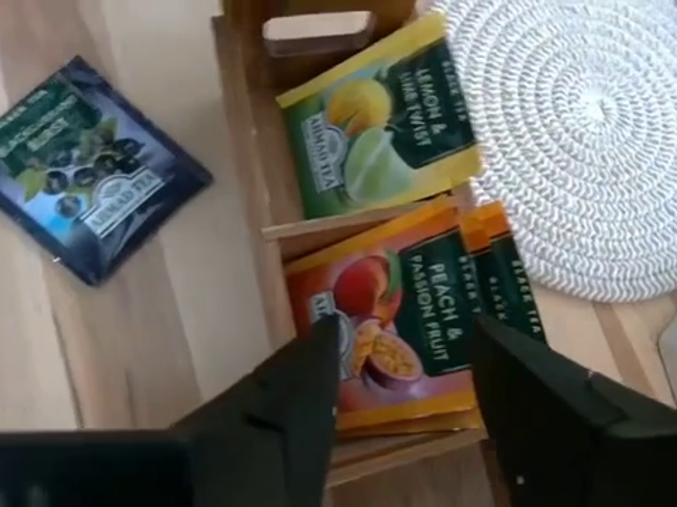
Q1. The wooden tray @ (244, 169) is how far from the spot at pixel (271, 104)?
A1. approx. 55 millimeters

Q2. Calculate the distance from the spot at pixel (382, 227) to the spot at pixel (107, 416).
A2. approx. 123 millimeters

Q3. If I'm looking through this camera, how far away is the wooden tray @ (244, 169)?
A3. approx. 153 millimeters

Q4. Estimate depth: the spot at pixel (271, 104).
A4. approx. 195 millimeters

Q5. Of the spot at pixel (107, 416) and the spot at pixel (471, 286), which sits deeper in the scene?
A5. the spot at pixel (107, 416)

Q6. From where the camera stands, is the spot at pixel (301, 262) or the spot at pixel (443, 318) closer?
A6. the spot at pixel (443, 318)

